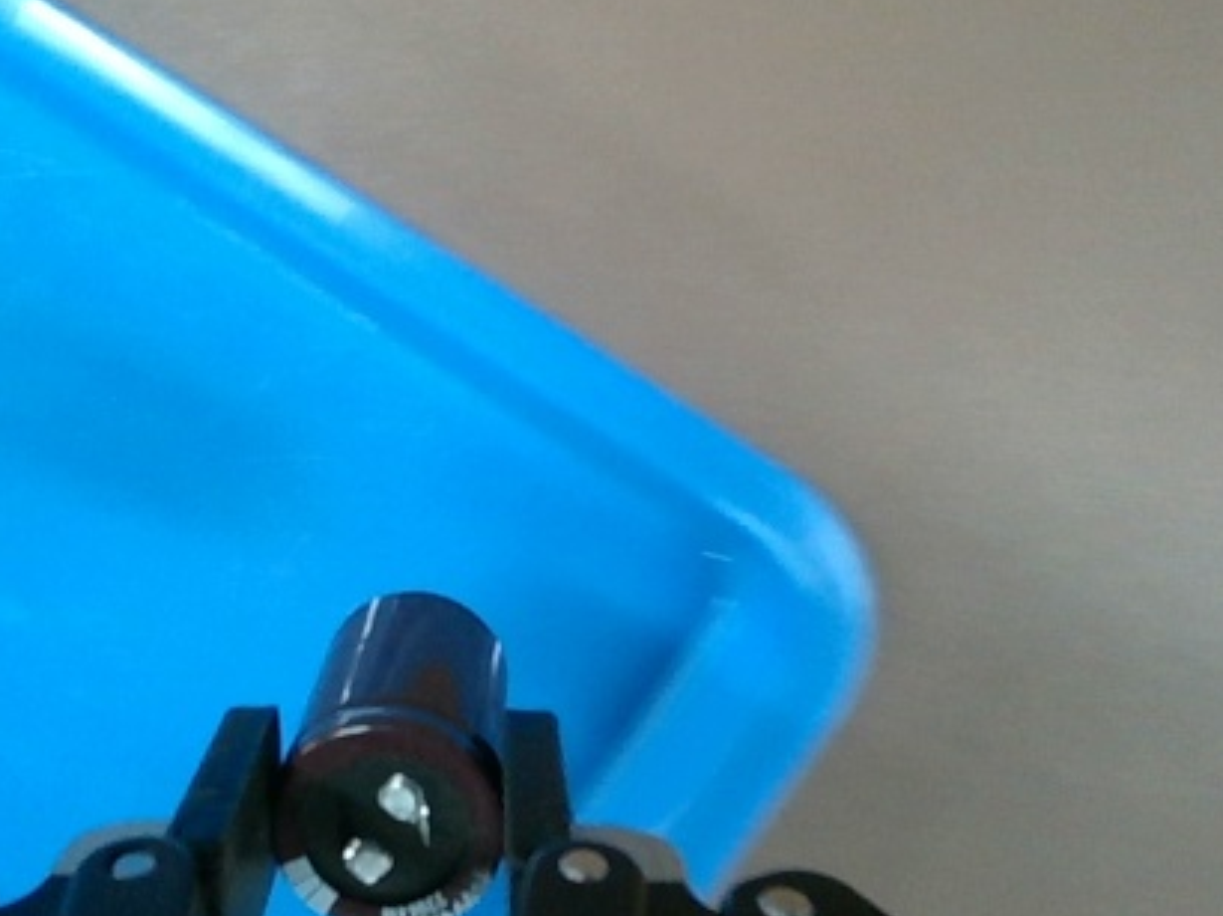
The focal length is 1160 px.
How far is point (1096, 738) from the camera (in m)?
0.267
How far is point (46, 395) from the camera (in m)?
0.275
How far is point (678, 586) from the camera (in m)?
0.268
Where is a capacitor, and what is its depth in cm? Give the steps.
Location: (386, 830)
Endpoints: (288, 760), (500, 764)
Span in pixels = √((500 − 288)² + (764 − 760)²) = 212 px
Actual span ≈ 2.7 cm
Depth = focal length × actual span ÷ span in pixels = 1160 × 2.7 ÷ 212 = 14.8 cm
